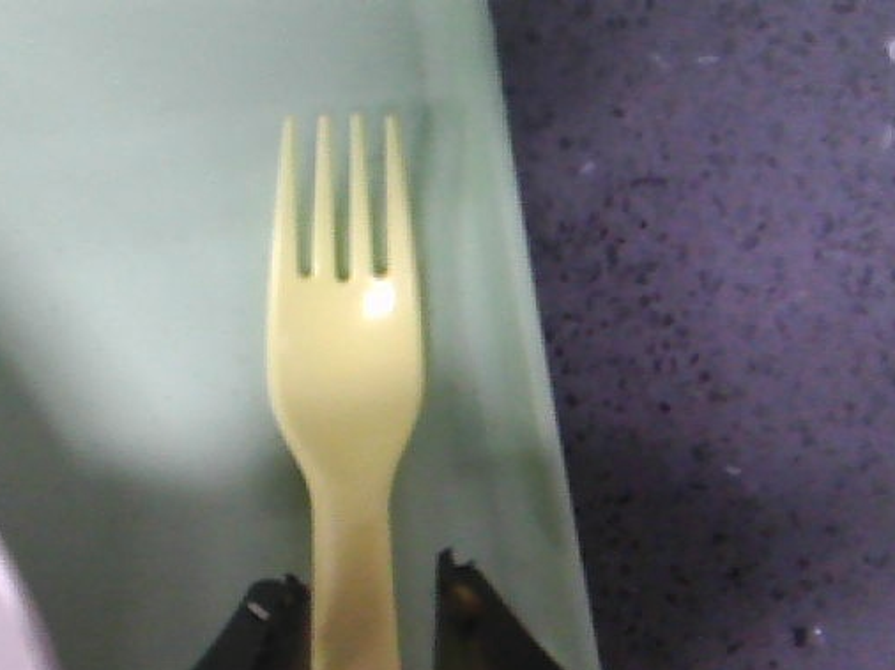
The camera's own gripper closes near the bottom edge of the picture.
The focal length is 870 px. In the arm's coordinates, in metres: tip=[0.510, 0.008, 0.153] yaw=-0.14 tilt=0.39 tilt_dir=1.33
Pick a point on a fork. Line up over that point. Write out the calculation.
Fork: pixel (345, 331)
Spot straight below the gripper: (369, 609)
Offset right in the picture ≈ -0.002 m
Offset up in the picture ≈ 0.044 m
Picture right, in the arm's axes = (cos(yaw), sin(yaw)) = (cos(-0.14), sin(-0.14)) = (0.990, -0.140)
Picture up, in the arm's axes = (-sin(yaw), cos(yaw)) = (0.140, 0.990)
Move = offset right × picture right + offset up × picture up = -0.002 × (0.990, -0.140) + 0.044 × (0.140, 0.990) = (0.004, 0.044) m
Target = tip + move = (0.510, 0.008) + (0.004, 0.044) = (0.514, 0.052) m
Distance to move = √(0.004² + 0.044²) = 0.044 m
Lined up already (within 0.02 m)? 0.044 ≥ 0.02, so no
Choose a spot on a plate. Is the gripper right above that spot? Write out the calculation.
Plate: pixel (38, 181)
Spot straight below the gripper: (369, 609)
Offset right in the picture ≈ -0.051 m
Offset up in the picture ≈ 0.070 m
Picture right, in the arm's axes = (cos(yaw), sin(yaw)) = (cos(-0.14), sin(-0.14)) = (0.990, -0.140)
Picture up, in the arm's axes = (-sin(yaw), cos(yaw)) = (0.140, 0.990)
Move = offset right × picture right + offset up × picture up = -0.051 × (0.990, -0.140) + 0.070 × (0.140, 0.990) = (-0.041, 0.076) m
Target = tip + move = (0.510, 0.008) + (-0.041, 0.076) = (0.469, 0.084) m
Distance to move = √((-0.041)² + 0.076²) = 0.086 m
Lined up (within 0.02 m)? 0.086 ≥ 0.02, so no
